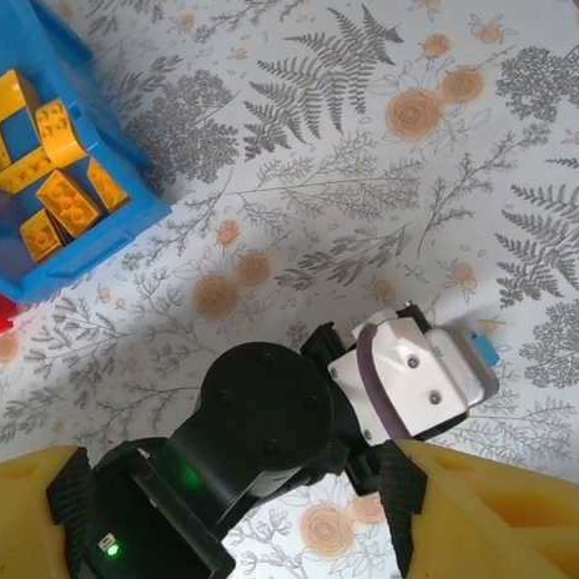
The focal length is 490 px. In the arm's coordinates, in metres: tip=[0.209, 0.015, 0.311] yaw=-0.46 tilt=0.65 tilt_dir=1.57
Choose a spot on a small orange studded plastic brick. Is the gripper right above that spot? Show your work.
Small orange studded plastic brick: pixel (74, 210)
Going straight down, the gripper lands at: (324, 398)
Offset right in the image ≈ -0.236 m
Offset up in the image ≈ 0.146 m
Image right, in the arm's axes = (cos(yaw), sin(yaw)) = (cos(-0.46), sin(-0.46)) = (0.896, -0.444)
Image up, in the arm's axes = (-sin(yaw), cos(yaw)) = (0.444, 0.896)
Move = offset right * image right + offset up * image up = -0.236 * (0.896, -0.444) + 0.146 * (0.444, 0.896) = (-0.147, 0.236) m
Target = tip + move = (0.209, 0.015) + (-0.147, 0.236) = (0.062, 0.251) m
Distance to move = sqrt((-0.147)^2 + 0.236^2) = 0.278 m
Lined up (within 0.02 m)? 0.278 >= 0.02, so no
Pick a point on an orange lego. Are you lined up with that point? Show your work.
Orange lego: pixel (55, 130)
Going straight down, the gripper lands at: (324, 398)
Offset right in the image ≈ -0.244 m
Offset up in the image ≈ 0.215 m
Image right, in the arm's axes = (cos(yaw), sin(yaw)) = (cos(-0.46), sin(-0.46)) = (0.896, -0.444)
Image up, in the arm's axes = (-sin(yaw), cos(yaw)) = (0.444, 0.896)
Move = offset right * image right + offset up * image up = -0.244 * (0.896, -0.444) + 0.215 * (0.444, 0.896) = (-0.123, 0.301) m
Target = tip + move = (0.209, 0.015) + (-0.123, 0.301) = (0.086, 0.316) m
Distance to move = sqrt((-0.123)^2 + 0.301^2) = 0.325 m
Lined up (within 0.02 m)? 0.325 >= 0.02, so no
